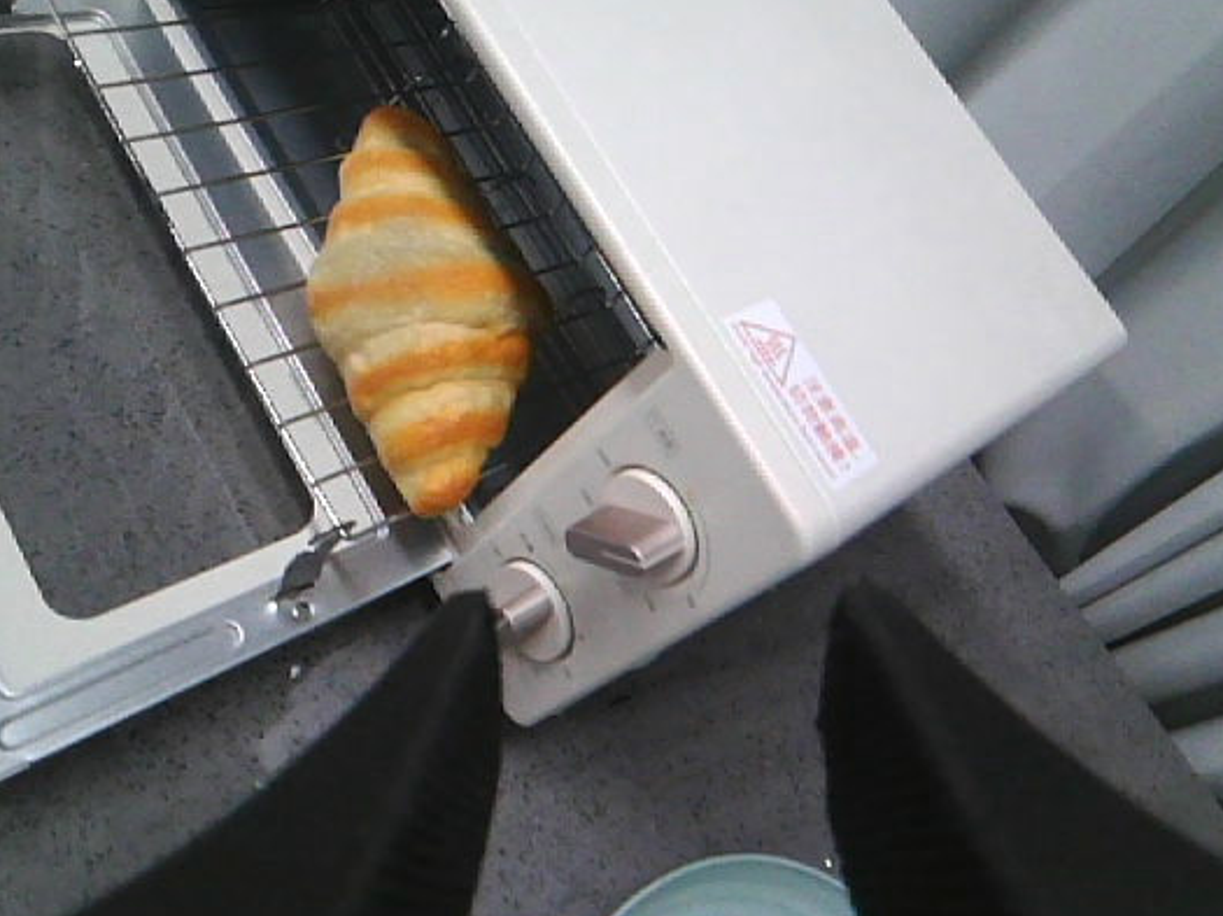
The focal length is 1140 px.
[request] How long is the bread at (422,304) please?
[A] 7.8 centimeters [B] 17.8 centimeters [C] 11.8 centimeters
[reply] [C] 11.8 centimeters
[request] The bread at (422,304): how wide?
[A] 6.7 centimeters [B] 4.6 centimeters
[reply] [A] 6.7 centimeters
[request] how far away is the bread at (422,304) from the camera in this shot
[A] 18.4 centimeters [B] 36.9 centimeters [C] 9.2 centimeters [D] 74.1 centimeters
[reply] [B] 36.9 centimeters
